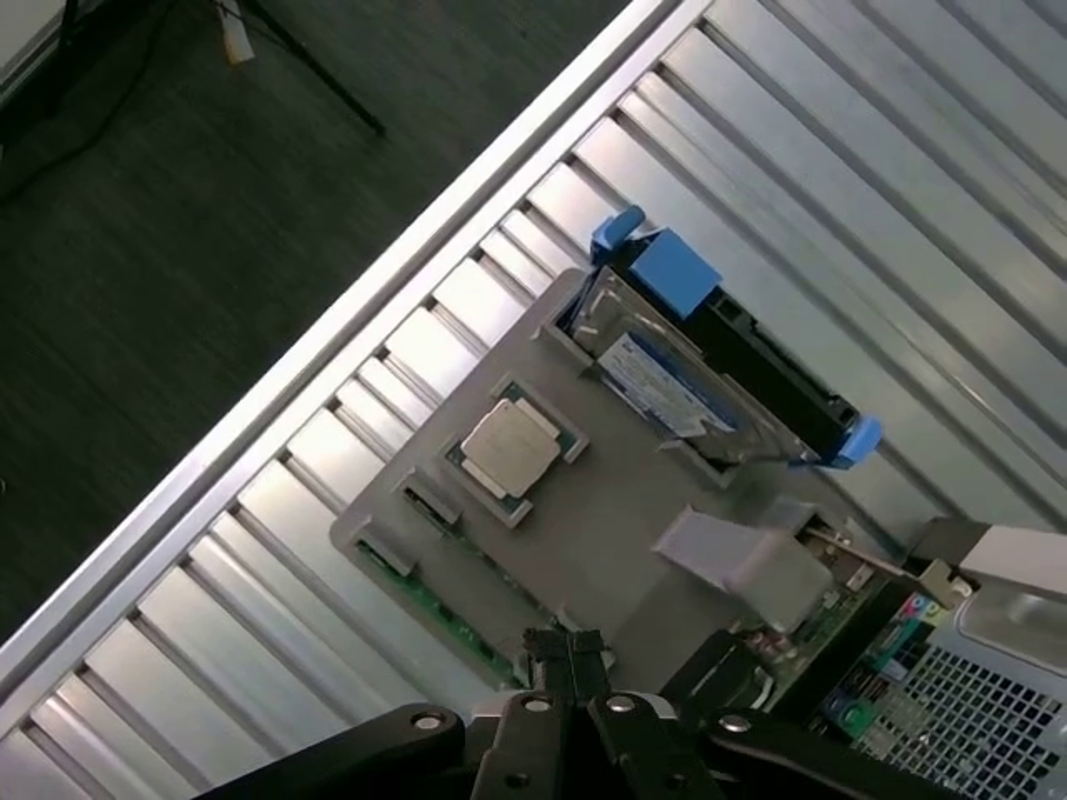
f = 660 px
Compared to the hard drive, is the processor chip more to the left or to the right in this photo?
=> left
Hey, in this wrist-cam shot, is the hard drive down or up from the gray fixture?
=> up
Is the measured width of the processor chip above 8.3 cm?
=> no
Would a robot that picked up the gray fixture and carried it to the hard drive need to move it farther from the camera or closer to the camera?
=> closer
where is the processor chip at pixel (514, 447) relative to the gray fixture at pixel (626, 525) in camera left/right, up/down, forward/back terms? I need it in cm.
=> 6.2 cm to the left, 4.5 cm up and 1.3 cm back
